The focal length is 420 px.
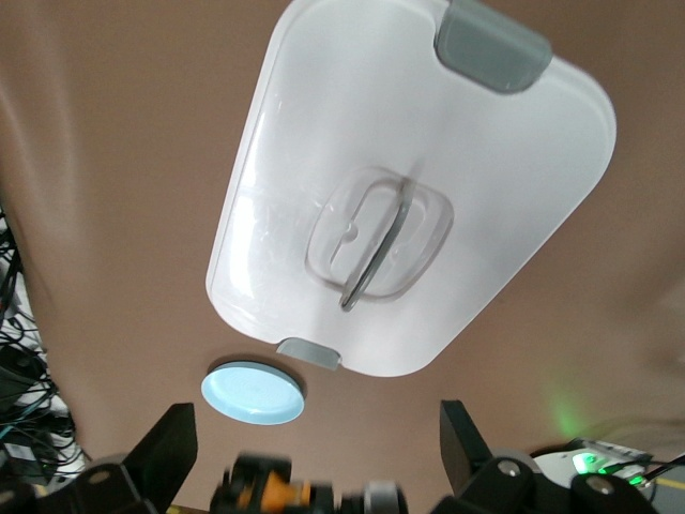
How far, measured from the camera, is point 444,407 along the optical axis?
13.7 centimetres

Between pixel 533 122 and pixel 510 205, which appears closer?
pixel 533 122

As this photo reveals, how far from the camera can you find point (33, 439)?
2.994 feet

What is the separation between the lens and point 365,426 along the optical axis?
0.80m

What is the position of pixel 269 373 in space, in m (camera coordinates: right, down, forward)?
(-0.126, 0.192, 0.693)

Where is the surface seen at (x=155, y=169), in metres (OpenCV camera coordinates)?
(-0.220, -0.104, 0.480)

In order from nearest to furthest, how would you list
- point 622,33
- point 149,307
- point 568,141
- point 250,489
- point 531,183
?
point 250,489
point 568,141
point 531,183
point 622,33
point 149,307

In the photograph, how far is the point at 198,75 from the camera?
0.41 meters

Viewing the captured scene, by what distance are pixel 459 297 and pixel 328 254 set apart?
0.393ft

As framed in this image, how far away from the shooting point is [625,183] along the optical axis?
44.1cm

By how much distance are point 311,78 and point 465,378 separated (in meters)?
0.56

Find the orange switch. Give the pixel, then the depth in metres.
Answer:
(273, 495), 0.141 metres

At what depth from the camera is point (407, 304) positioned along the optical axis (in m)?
0.37

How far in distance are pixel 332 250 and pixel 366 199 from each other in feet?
0.18

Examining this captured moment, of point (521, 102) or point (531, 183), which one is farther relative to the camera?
point (531, 183)

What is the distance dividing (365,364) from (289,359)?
28.6 cm

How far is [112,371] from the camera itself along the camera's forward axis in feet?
2.50

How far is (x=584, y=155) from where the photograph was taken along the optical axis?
0.27 meters
